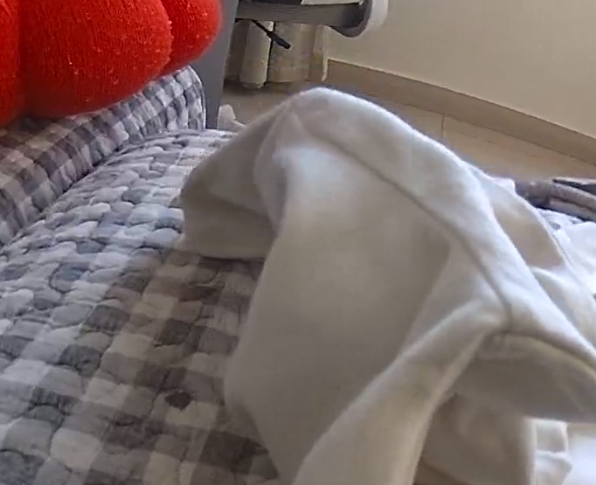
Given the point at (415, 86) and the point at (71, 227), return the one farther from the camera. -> The point at (415, 86)
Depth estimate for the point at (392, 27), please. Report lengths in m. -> ~2.12 meters
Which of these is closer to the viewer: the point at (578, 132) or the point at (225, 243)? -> The point at (225, 243)
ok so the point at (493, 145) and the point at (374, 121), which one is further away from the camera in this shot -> The point at (493, 145)
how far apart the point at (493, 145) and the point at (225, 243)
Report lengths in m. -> ~1.84 meters
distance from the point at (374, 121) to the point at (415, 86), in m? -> ~2.07 meters
